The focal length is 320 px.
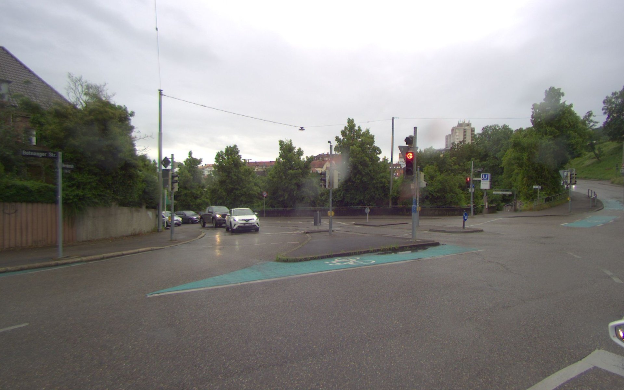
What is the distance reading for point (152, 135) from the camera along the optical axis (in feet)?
57.0

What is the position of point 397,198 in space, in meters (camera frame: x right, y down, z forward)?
(8.34, 0.05, 31.97)

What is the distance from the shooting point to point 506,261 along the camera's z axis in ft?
25.5

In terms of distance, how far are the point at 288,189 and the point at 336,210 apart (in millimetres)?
7995

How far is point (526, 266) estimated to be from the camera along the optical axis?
23.2 feet

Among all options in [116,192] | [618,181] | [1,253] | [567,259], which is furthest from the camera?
[618,181]

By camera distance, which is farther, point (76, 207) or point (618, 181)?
point (618, 181)

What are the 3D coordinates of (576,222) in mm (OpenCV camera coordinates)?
(13685, 1281, 16730)

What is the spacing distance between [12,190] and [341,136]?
28.7 m

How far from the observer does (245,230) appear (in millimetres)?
19816

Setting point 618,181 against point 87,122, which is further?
point 618,181

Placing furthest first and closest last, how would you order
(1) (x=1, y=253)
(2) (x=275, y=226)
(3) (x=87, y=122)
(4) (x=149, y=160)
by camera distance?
(4) (x=149, y=160) → (2) (x=275, y=226) → (3) (x=87, y=122) → (1) (x=1, y=253)

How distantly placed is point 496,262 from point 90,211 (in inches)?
617

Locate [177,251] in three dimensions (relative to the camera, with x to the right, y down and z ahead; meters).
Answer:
(-4.52, 1.72, 10.56)

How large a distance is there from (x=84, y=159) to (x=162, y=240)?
14.5 ft

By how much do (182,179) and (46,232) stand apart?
37.0m

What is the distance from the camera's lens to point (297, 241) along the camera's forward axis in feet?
41.0

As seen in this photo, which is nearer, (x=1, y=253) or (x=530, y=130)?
(x=1, y=253)

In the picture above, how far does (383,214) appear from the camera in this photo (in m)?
30.0

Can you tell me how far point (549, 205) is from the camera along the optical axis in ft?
93.8

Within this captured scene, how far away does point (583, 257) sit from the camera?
26.6 feet

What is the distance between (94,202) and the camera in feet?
46.4

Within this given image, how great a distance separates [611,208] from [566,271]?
24714 millimetres
